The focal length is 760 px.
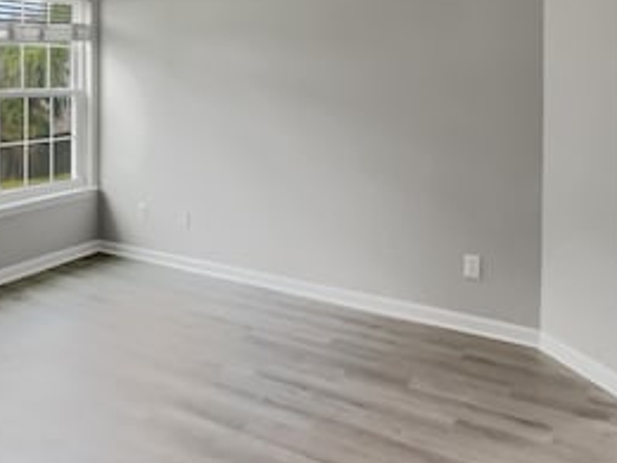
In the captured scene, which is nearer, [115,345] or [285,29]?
[115,345]

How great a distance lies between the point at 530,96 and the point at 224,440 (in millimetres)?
2491

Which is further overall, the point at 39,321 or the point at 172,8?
the point at 172,8

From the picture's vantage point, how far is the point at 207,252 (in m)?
5.61

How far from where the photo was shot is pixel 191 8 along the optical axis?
544 centimetres

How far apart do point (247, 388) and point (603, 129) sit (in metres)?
2.06

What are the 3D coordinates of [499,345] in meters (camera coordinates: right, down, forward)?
(1.04, 0.64, 4.35)

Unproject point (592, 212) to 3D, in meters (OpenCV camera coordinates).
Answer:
(1.35, -0.09, 3.85)

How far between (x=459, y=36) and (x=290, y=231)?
5.42ft

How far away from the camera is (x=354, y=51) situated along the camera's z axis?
4.80 meters

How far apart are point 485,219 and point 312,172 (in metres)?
1.19

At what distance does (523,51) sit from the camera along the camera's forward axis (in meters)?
4.25

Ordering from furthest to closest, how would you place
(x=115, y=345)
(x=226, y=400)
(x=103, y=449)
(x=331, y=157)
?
1. (x=331, y=157)
2. (x=115, y=345)
3. (x=226, y=400)
4. (x=103, y=449)

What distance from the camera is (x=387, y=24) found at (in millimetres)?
4664

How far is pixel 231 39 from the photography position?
529 centimetres

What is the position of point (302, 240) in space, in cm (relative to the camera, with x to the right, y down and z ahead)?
(-6, 7, 516)

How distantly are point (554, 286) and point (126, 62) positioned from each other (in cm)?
353

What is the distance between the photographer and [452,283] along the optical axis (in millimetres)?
4616

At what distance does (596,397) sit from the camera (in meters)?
3.66

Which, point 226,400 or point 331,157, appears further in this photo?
point 331,157

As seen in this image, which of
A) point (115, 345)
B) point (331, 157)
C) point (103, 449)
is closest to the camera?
point (103, 449)

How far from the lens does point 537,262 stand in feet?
14.2

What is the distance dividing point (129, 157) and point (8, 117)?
997 mm
